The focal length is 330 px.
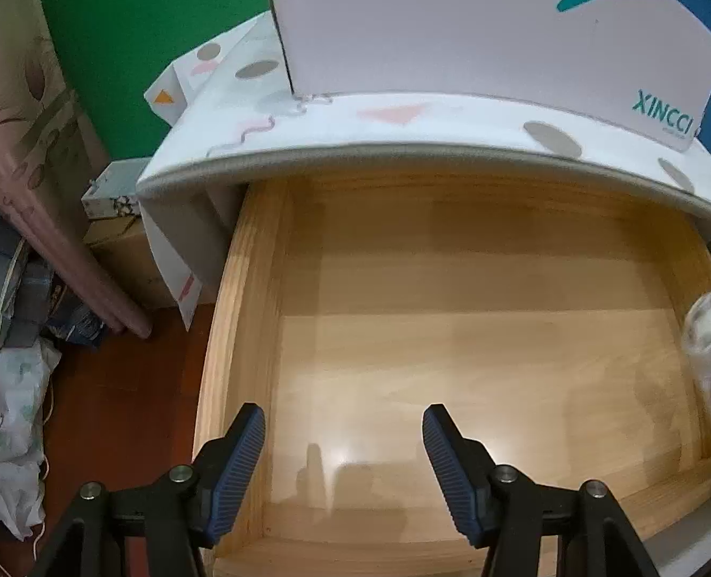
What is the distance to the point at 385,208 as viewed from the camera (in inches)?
12.05

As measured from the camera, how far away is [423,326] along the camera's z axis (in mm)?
244

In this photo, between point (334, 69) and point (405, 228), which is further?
point (405, 228)

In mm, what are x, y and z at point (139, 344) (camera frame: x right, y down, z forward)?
(-489, 118, 622)

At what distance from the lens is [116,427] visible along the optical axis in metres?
0.52

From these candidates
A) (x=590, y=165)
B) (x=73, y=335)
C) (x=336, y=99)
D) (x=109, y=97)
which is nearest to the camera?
(x=590, y=165)

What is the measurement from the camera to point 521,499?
6.0 centimetres

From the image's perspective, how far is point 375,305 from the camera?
0.25 metres

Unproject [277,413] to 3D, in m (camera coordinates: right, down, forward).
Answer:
(-0.055, 0.087, 0.215)

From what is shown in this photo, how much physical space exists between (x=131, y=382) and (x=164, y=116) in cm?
54.4

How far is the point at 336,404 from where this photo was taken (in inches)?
8.55

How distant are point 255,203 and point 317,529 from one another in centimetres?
22.8

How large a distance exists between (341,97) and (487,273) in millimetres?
184

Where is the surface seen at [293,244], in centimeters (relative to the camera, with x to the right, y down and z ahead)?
(-5.5, -4.0, 28.8)

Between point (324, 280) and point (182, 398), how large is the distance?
47.7 centimetres

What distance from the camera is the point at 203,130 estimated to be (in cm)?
15.4

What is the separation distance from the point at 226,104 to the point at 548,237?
0.30 meters

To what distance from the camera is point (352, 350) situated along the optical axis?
237mm

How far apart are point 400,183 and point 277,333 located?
0.592 ft

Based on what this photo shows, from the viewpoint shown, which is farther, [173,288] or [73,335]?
[73,335]

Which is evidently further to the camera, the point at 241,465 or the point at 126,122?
the point at 126,122

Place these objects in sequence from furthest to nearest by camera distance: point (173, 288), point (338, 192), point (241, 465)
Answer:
1. point (338, 192)
2. point (173, 288)
3. point (241, 465)

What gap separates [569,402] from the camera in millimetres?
204
